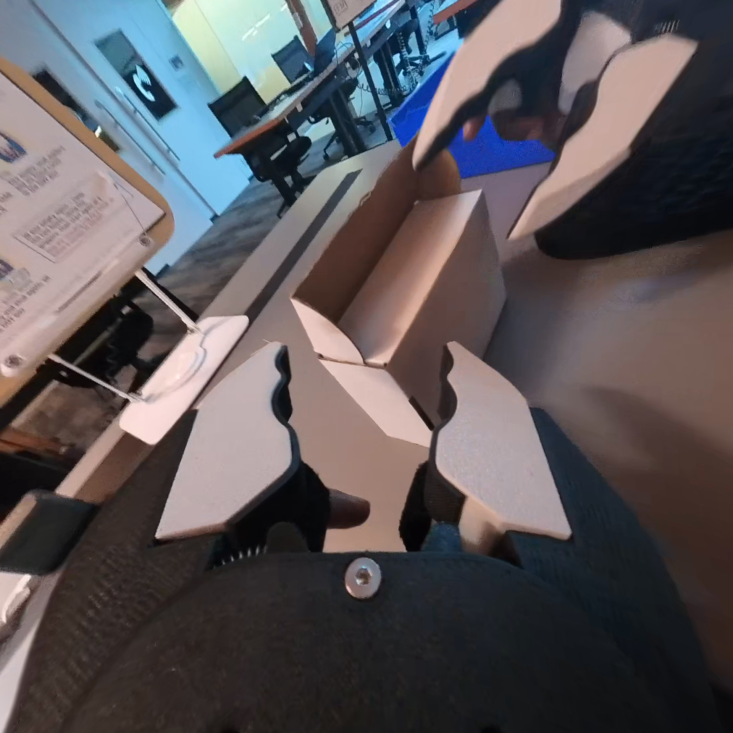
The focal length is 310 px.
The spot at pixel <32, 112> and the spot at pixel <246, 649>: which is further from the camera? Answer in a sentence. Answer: In terms of distance to the camera, between the spot at pixel <32, 112> and the spot at pixel <246, 649> the larger belongs to the spot at pixel <32, 112>.
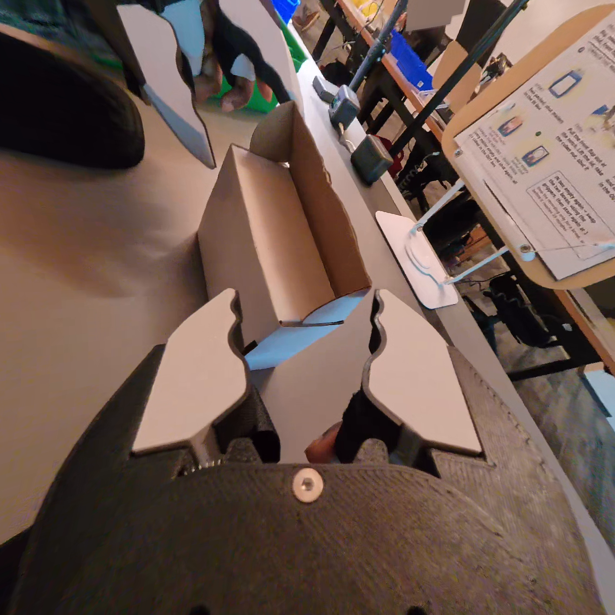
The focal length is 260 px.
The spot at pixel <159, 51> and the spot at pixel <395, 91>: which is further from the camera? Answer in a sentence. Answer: In terms of distance to the camera, between the spot at pixel <159, 51> and the spot at pixel <395, 91> the larger belongs to the spot at pixel <395, 91>.
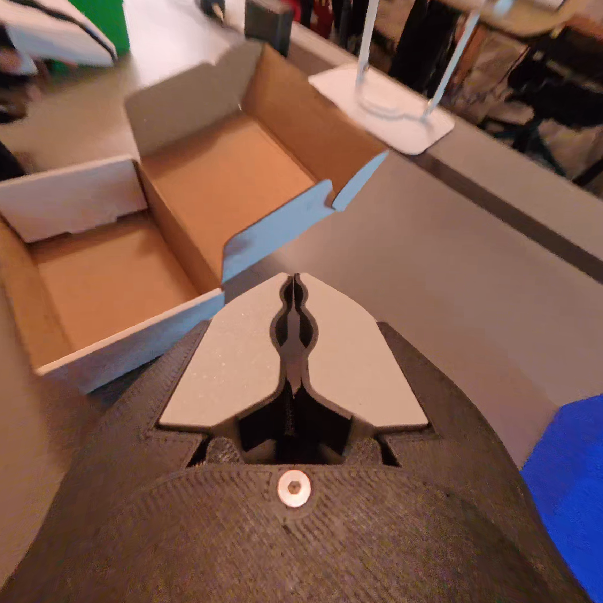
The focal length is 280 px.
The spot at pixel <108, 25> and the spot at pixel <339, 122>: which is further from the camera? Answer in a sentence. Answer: In terms of distance to the camera, between the spot at pixel <108, 25> and the spot at pixel <339, 122> the larger belongs to the spot at pixel <108, 25>.
